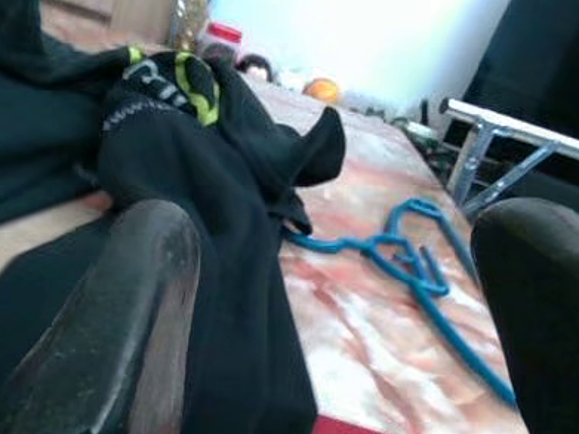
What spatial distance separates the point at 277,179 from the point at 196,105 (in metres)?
0.076

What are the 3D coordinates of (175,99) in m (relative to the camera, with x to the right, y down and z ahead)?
(-0.076, -0.077, 0.399)

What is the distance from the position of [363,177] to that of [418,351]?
0.418 meters

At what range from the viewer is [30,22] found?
1.264 feet

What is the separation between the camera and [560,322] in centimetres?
7.8

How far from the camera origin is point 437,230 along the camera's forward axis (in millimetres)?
612

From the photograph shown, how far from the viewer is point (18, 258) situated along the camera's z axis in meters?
0.264

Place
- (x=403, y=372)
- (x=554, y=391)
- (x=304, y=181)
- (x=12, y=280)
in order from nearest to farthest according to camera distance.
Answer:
1. (x=554, y=391)
2. (x=12, y=280)
3. (x=403, y=372)
4. (x=304, y=181)

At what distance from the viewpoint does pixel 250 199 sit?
0.348 m

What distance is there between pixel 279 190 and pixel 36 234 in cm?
15.4

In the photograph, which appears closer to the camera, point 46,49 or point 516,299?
point 516,299

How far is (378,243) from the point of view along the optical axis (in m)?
0.497

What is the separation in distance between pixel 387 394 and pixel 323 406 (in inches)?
1.75

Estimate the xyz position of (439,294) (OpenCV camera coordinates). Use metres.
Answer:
(0.107, 0.056, 0.440)

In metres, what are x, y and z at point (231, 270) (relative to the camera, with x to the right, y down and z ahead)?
(-0.028, 0.026, 0.284)

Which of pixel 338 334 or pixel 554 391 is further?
pixel 338 334

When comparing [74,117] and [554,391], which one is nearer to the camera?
[554,391]

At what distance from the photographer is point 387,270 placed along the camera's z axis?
453mm

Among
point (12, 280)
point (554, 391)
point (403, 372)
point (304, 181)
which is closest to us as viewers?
point (554, 391)

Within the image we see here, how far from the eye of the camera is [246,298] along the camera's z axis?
0.272m

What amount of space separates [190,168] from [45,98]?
0.371 ft

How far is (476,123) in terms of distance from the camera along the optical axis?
79.8 cm
